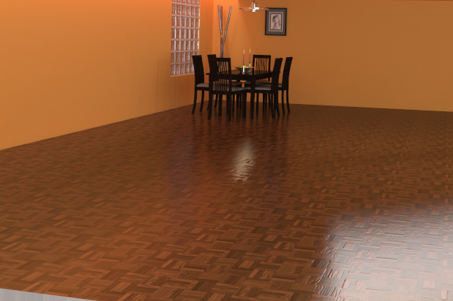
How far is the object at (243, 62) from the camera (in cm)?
880.9
